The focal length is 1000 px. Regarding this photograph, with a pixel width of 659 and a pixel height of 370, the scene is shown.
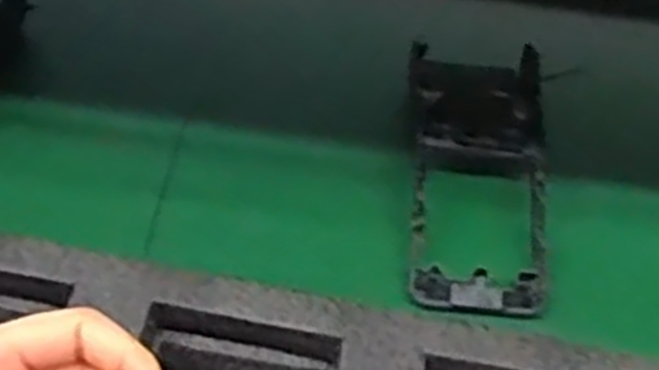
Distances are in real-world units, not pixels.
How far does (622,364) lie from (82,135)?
0.340 metres

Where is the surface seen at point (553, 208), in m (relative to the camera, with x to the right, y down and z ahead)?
(0.124, 0.013, 0.557)

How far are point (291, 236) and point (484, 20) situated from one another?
0.243 meters

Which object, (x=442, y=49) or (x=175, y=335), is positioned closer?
(x=175, y=335)

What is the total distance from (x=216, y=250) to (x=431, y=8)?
0.879 feet

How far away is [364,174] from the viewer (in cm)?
60.0

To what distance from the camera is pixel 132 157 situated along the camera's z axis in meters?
0.590

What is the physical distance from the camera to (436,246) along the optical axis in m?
0.551

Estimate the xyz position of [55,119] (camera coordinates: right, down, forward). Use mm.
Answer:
(-166, -40, 602)

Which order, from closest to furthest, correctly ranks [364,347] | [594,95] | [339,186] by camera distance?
1. [364,347]
2. [339,186]
3. [594,95]

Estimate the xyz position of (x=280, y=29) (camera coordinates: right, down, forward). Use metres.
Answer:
(-0.036, -0.116, 0.733)

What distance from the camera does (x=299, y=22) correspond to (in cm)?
73.3

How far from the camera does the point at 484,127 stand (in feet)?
1.901

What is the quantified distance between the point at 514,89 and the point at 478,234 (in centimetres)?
9.9

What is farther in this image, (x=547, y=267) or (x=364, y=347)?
(x=547, y=267)

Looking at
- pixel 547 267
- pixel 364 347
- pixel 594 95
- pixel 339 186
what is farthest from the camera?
pixel 594 95

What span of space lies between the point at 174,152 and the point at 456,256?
17.8 centimetres

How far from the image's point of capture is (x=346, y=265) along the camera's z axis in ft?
1.823

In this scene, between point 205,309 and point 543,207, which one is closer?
point 205,309

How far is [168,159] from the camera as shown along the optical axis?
590 millimetres

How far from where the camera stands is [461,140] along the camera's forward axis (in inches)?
22.33

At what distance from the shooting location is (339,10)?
28.78 inches

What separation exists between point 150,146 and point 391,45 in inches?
8.28
